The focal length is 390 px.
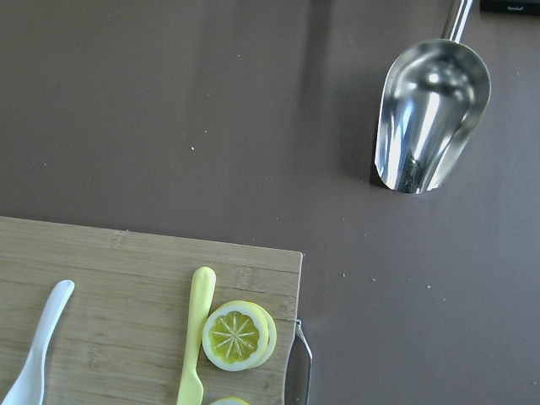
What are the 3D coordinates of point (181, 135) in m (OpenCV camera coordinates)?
(-0.098, -0.072, 0.427)

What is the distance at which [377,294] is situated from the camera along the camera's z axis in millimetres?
378

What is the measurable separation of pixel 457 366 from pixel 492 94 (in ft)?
0.917

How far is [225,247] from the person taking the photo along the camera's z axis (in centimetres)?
38.2

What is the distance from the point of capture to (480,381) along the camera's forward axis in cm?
35.6

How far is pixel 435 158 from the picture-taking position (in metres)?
0.380

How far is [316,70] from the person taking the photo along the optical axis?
1.421 feet

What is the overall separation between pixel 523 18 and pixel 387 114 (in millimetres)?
208

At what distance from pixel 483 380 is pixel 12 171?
20.72 inches

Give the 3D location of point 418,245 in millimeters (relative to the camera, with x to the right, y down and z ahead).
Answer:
(145, 44, 385)

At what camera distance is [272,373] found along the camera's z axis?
35.5 centimetres

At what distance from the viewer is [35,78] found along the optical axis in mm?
454

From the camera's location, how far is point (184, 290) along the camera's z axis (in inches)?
14.81

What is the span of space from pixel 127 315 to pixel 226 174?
0.170m

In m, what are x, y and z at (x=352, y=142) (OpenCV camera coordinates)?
(0.086, -0.063, 0.413)

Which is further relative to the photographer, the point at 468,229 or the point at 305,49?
the point at 305,49

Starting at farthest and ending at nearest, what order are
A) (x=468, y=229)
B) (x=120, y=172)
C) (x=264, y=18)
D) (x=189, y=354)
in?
(x=264, y=18)
(x=120, y=172)
(x=468, y=229)
(x=189, y=354)

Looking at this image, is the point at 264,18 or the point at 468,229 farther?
the point at 264,18

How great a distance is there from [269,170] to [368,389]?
232 mm

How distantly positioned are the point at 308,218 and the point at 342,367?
0.146 metres

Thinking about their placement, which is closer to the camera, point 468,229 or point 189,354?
point 189,354

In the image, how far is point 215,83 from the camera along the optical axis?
438mm

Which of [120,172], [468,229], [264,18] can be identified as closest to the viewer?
[468,229]
